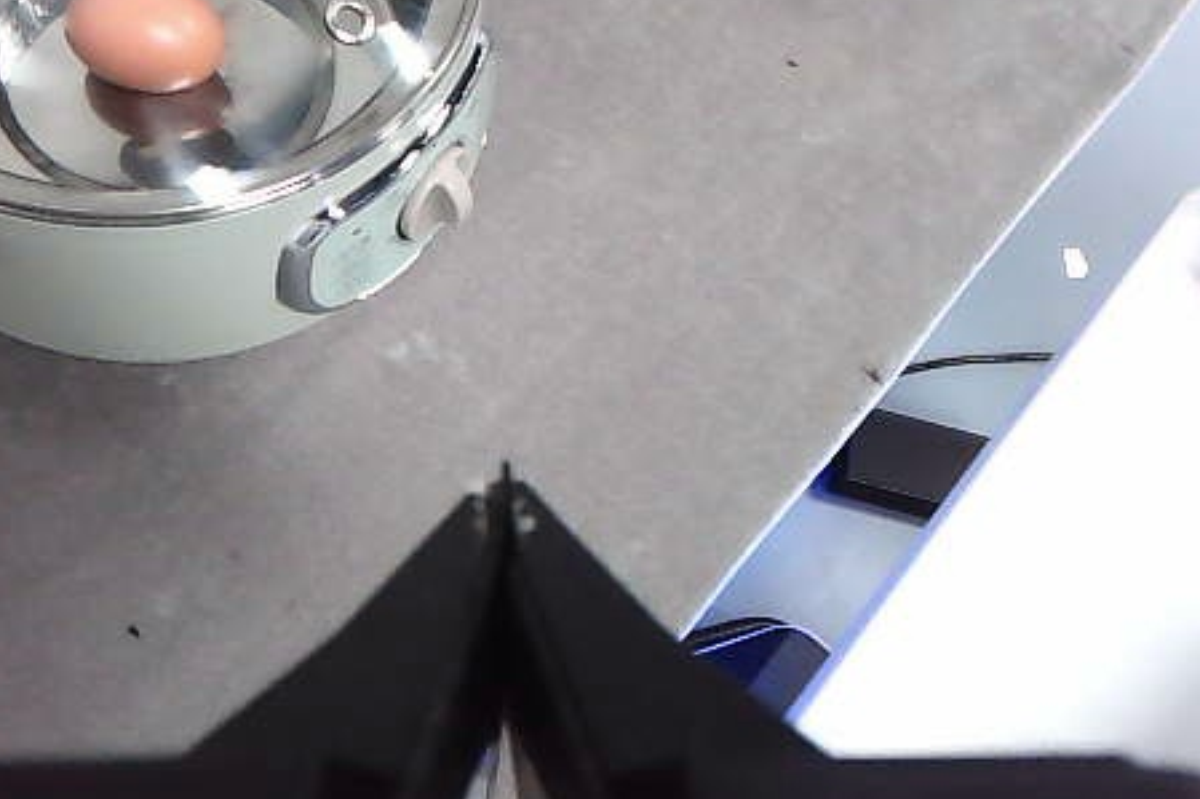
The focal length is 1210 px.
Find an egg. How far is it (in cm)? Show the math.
Pixel: (140, 30)
Edges: (65, 33), (223, 33)
Size in the image = 223 − 65 = 158 px
Actual size ≈ 5.6 cm
Depth = focal length × actual size ÷ size in the image = 1210 × 5.6 ÷ 158 = 42.9 cm
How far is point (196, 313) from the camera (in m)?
0.424
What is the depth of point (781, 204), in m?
0.562
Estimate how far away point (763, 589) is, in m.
1.306
